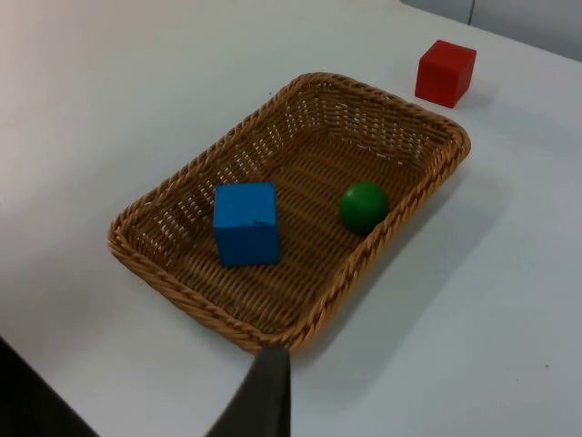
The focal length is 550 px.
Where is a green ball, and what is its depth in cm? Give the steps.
Position in the image: (365, 200)
Edges: (344, 224), (380, 188)
Apparent span = √((380 − 344)² + (224 − 188)²) = 51 px
Physical span ≈ 4.4 cm
Depth = focal length × physical span / apparent span = 550 × 4.4 / 51 = 47.5 cm
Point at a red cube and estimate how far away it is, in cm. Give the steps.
Position in the image: (446, 67)
Edges: (436, 102), (452, 44)
Apparent span = √((452 − 436)² + (102 − 44)²) = 60 px
Physical span ≈ 6.7 cm
Depth = focal length × physical span / apparent span = 550 × 6.7 / 60 = 61.4 cm
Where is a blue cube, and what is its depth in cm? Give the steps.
Position in the image: (245, 227)
Edges: (242, 184), (248, 265)
Apparent span = √((248 − 242)² + (265 − 184)²) = 81 px
Physical span ≈ 6.8 cm
Depth = focal length × physical span / apparent span = 550 × 6.8 / 81 = 46.2 cm
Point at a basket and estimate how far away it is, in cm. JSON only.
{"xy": [330, 132], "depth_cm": 59.0}
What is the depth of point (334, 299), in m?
0.401
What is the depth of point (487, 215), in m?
0.527
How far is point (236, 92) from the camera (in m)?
0.673
